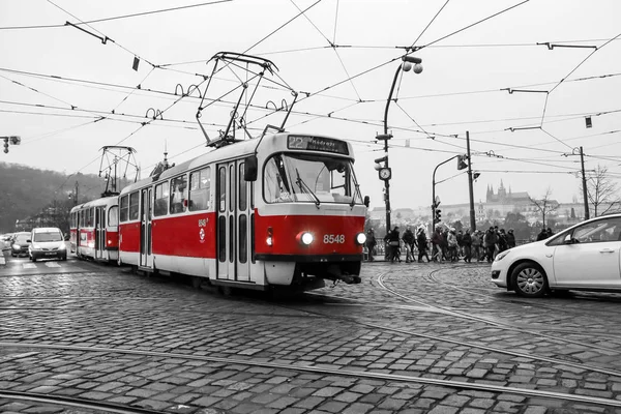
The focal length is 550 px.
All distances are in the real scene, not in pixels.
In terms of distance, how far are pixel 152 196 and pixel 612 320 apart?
11.3 metres

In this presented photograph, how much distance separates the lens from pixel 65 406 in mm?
4047

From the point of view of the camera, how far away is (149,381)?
4652 mm

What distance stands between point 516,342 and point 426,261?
19.2 meters

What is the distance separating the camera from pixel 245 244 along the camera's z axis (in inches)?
385

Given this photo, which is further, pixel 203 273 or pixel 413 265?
pixel 413 265

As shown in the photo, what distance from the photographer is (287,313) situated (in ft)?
27.5

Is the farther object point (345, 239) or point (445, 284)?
point (445, 284)

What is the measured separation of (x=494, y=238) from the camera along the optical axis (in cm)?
2395

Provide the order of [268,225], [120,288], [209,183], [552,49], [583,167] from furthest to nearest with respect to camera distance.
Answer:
[583,167]
[552,49]
[120,288]
[209,183]
[268,225]

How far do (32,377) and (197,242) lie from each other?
259 inches

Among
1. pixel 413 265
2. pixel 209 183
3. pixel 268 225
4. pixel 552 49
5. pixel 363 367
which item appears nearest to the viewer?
pixel 363 367

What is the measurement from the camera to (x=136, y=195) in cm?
1650

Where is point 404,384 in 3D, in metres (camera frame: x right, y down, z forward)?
(0.75, 1.43, 4.42)

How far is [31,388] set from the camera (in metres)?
4.50

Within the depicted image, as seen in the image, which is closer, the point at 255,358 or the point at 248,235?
the point at 255,358

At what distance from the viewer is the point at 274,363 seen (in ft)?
16.9

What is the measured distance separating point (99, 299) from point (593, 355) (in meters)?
8.63

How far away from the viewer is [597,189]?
42.6 meters

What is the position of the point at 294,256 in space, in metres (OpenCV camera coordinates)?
(-0.26, 0.80, 8.89)

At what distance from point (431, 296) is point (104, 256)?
1690 centimetres

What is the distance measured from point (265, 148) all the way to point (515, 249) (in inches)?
205

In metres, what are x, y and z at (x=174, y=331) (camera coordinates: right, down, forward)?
(-1.71, 1.57, 6.91)
